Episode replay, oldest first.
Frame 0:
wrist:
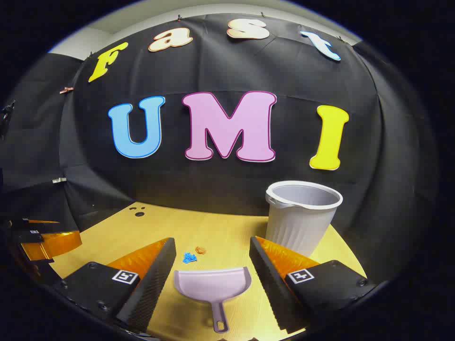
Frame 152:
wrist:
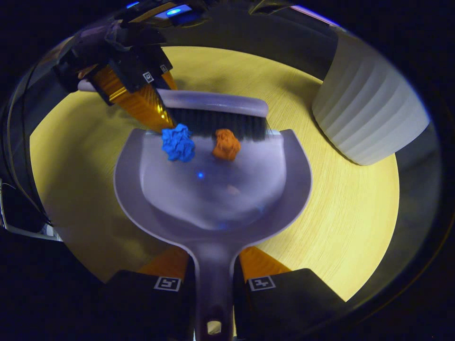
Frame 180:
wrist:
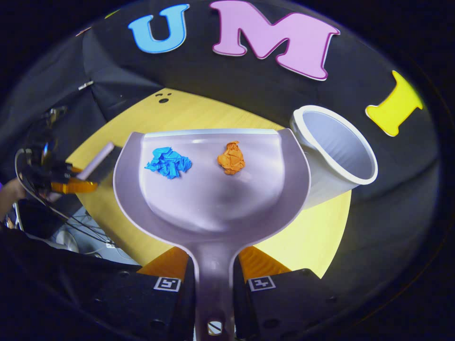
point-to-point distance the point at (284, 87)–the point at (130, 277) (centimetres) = 60.5
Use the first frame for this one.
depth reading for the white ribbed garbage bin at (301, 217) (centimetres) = 31.1
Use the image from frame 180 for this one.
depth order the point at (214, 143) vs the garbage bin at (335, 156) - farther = garbage bin at (335, 156)
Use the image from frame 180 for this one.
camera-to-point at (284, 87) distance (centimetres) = 42.8
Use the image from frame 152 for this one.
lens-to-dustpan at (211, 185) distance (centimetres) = 17.3
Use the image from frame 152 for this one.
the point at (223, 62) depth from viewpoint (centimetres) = 31.8
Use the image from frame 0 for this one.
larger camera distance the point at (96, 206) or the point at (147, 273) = point at (96, 206)
